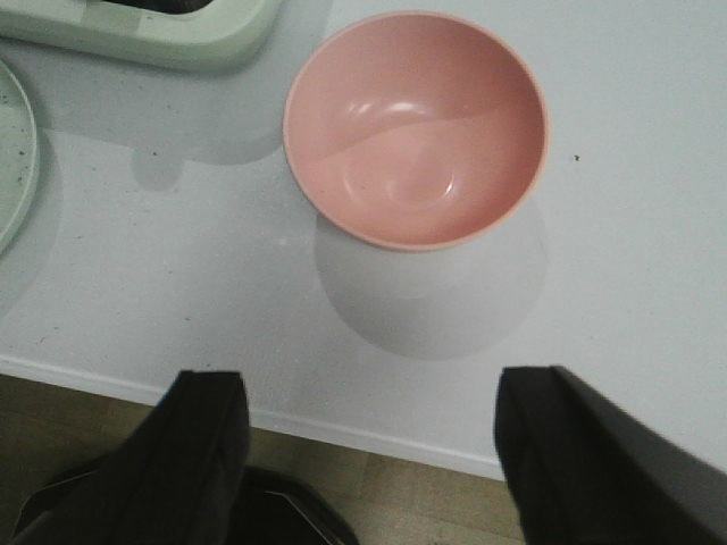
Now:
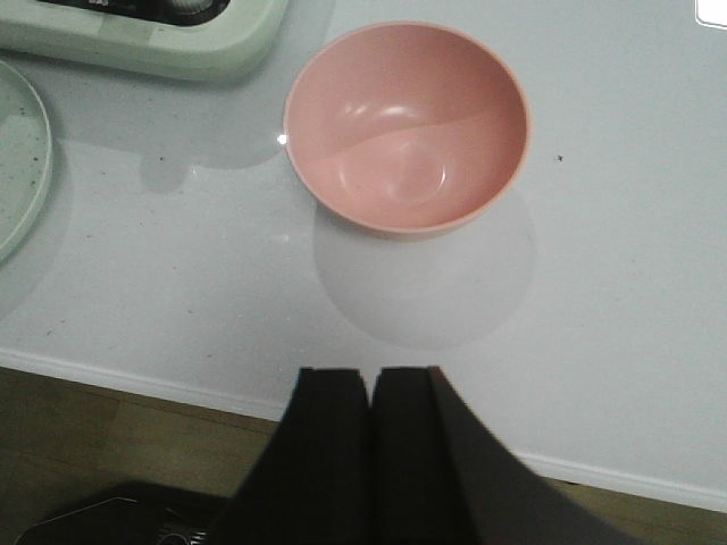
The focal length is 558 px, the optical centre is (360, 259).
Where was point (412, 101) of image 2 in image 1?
[421, 96]
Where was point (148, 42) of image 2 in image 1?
[136, 31]
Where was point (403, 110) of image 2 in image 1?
[411, 107]
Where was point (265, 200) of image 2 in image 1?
[264, 199]
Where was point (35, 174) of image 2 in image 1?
[22, 170]
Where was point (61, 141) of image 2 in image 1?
[48, 132]
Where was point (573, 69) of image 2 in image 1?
[592, 57]
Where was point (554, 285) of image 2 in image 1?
[565, 295]
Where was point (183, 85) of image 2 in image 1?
[176, 72]
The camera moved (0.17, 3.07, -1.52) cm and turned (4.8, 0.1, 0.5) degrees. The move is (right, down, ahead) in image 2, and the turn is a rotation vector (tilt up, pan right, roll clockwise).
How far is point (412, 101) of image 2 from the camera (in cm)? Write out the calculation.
Same point in image 1: (421, 96)
Lens distortion: small
With the camera's turn undone = (421, 96) rotated by (-4.8, -0.1, -0.5) degrees = (418, 145)
Parallax in y = 145 - 101 = 44 px
Pixels from centre = 145 - 259 = -114 px
Depth = (focal length * move down - pixels from centre * move ahead) / parallax = (558 * 3.07 - (-114) * (-1.52)) / 44 = (1713.06 - 173.28) / 44 = 1539.78 / 44 = 35.0 cm
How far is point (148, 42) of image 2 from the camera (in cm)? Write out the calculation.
Same point in image 1: (136, 31)
Lens distortion: small
With the camera's turn undone = (136, 31) rotated by (-4.8, -0.1, -0.5) degrees = (140, 86)
Parallax in y = 86 - 42 = 44 px
Pixels from centre = 86 - 259 = -173 px
Depth = (focal length * move down - pixels from centre * move ahead) / parallax = (558 * 3.07 - (-173) * (-1.52)) / 44 = (1713.06 - 262.96) / 44 = 1450.1 / 44 = 33.0 cm
